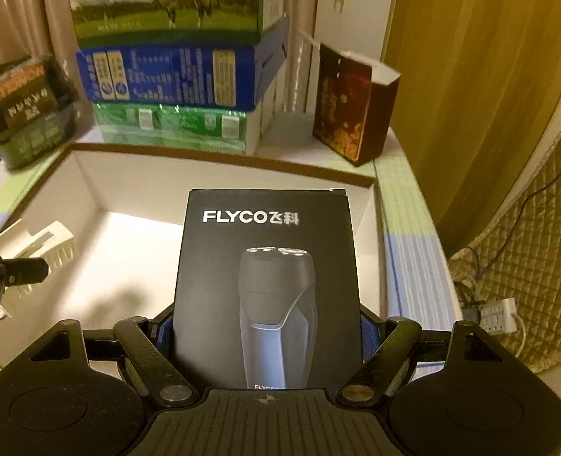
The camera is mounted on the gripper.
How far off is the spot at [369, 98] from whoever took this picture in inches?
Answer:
14.6
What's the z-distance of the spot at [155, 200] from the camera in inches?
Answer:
13.3
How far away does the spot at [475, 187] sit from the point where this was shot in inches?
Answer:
27.1
